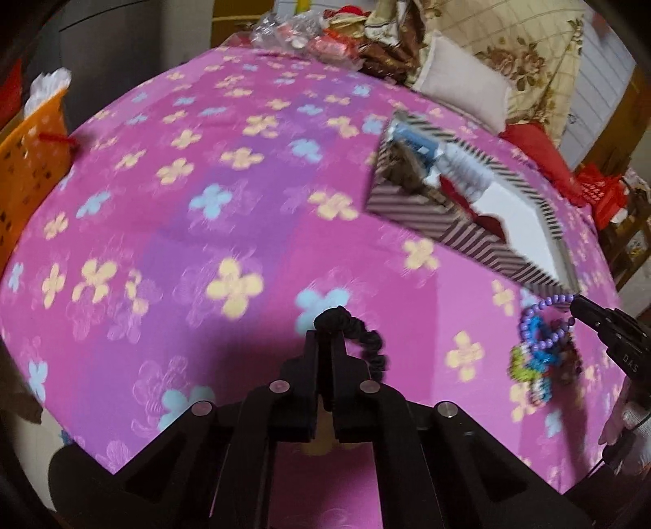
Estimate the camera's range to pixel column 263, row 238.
Approx. 188 millimetres
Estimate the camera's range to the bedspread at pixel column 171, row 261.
Approx. 161 millimetres
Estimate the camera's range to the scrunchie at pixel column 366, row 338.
Approx. 154 millimetres
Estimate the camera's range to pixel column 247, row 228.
Approx. 190 millimetres
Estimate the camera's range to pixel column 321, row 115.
Approx. 321 millimetres
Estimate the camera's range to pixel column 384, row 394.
Approx. 72 millimetres
